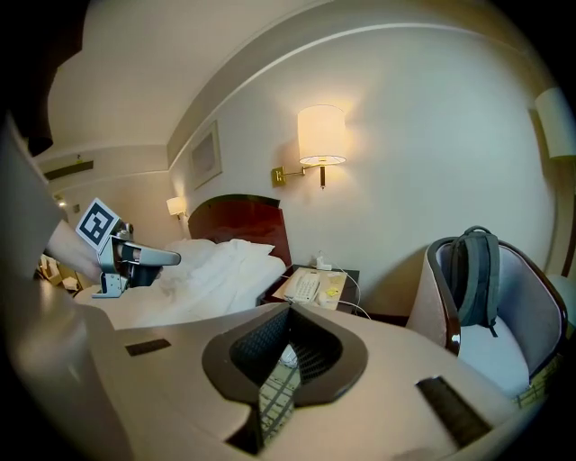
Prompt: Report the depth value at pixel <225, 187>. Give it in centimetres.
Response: About 129.5 cm.

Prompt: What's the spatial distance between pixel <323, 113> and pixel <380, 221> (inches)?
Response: Approximately 25.3 in.

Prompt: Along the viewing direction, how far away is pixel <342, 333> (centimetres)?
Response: Looks like 6.1 cm.

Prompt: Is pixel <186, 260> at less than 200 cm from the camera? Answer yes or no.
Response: Yes.

